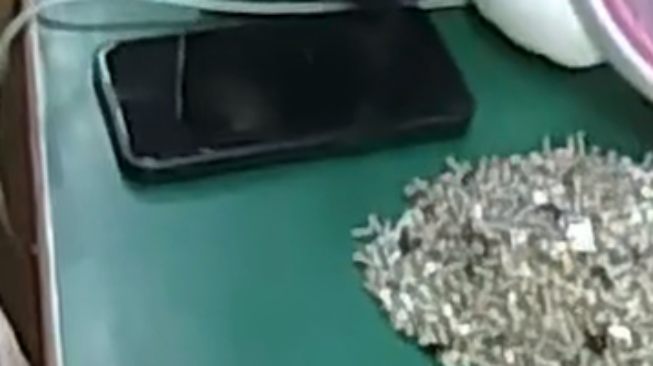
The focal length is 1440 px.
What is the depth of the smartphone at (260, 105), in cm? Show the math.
Opposite edges: (103, 120), (456, 65)
Physical span across the line of sight ≈ 14.6 cm
Apparent span = √((456 − 103)² + (120 − 65)²) = 357 px
Distance = focal length × physical span / apparent span = 1440 × 14.6 / 357 = 58.9 cm
